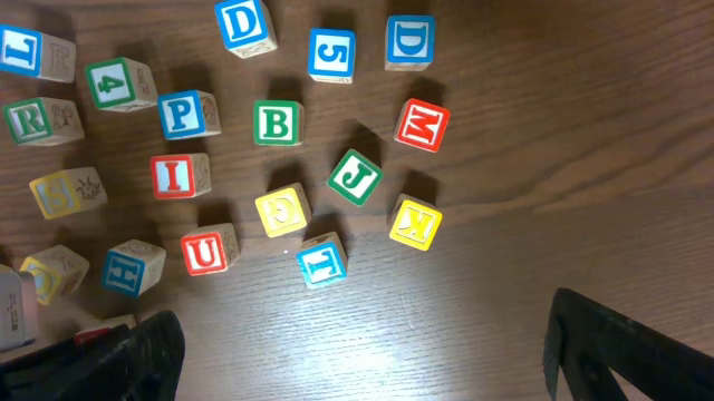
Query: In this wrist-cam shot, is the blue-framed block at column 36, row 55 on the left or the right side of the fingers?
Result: Left, that's it.
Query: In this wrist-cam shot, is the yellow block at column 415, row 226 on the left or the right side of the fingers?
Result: Right, that's it.
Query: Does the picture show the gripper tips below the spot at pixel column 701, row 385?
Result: No.
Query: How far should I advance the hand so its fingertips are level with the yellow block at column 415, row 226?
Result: 6.1 in or so.
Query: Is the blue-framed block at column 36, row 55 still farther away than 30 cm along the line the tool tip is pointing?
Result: no
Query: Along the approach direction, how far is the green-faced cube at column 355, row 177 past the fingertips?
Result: 6.5 in.
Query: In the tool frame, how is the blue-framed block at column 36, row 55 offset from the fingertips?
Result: The gripper should go 8.6 in left, 2.3 in up and 7.5 in forward.
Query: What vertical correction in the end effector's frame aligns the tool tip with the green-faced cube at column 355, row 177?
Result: The up/down offset of the green-faced cube at column 355, row 177 from the tool axis, in the gripper's frame, is 0.8 in down.
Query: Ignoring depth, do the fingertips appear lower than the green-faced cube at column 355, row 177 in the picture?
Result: Yes.
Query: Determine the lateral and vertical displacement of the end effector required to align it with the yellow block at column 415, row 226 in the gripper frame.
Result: The in-plane displacement from the gripper axis to the yellow block at column 415, row 226 amounts to 1.7 in right and 2.1 in down.
